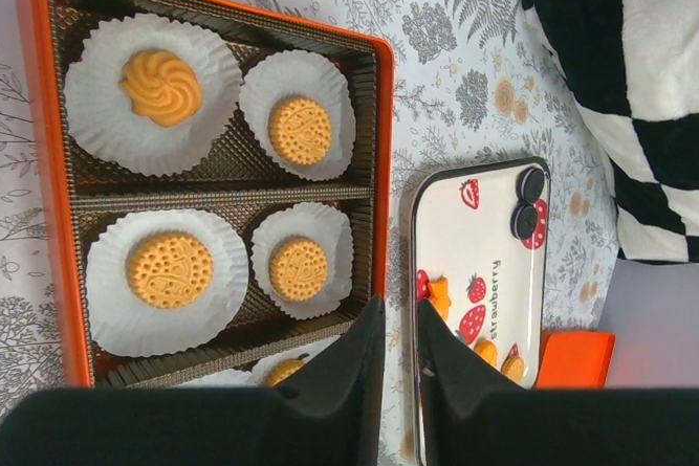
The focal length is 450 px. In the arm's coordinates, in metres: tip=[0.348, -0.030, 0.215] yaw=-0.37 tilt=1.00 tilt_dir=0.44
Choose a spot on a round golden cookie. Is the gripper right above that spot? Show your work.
Round golden cookie: pixel (170, 262)
Spot straight below the gripper: (180, 230)
Error right in the image: about -0.008 m
Error up in the image: about -0.018 m
Image right, in the arm's axes = (cos(yaw), sin(yaw)) = (cos(-0.37), sin(-0.37)) = (0.932, -0.362)
Image up, in the arm's axes = (-sin(yaw), cos(yaw)) = (0.362, 0.932)
Move = error right * image right + error up * image up = -0.008 * (0.932, -0.362) + (-0.018) * (0.362, 0.932) = (-0.014, -0.014) m
Target = tip + move = (0.348, -0.030) + (-0.014, -0.014) = (0.334, -0.044) m
Distance to move = sqrt((-0.014)^2 + (-0.014)^2) = 0.01980 m
Lined up (within 0.02 m)? 0.01980 < 0.02, so yes
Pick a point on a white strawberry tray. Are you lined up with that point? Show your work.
White strawberry tray: pixel (470, 251)
Spot straight below the gripper: (180, 230)
Error right in the image: about 0.316 m
Error up in the image: about -0.068 m
Image right, in the arm's axes = (cos(yaw), sin(yaw)) = (cos(-0.37), sin(-0.37)) = (0.932, -0.362)
Image up, in the arm's axes = (-sin(yaw), cos(yaw)) = (0.362, 0.932)
Move = error right * image right + error up * image up = 0.316 * (0.932, -0.362) + (-0.068) * (0.362, 0.932) = (0.270, -0.178) m
Target = tip + move = (0.348, -0.030) + (0.270, -0.178) = (0.618, -0.208) m
Distance to move = sqrt(0.270^2 + (-0.178)^2) = 0.323 m
Lined up (within 0.02 m)? 0.323 >= 0.02, so no
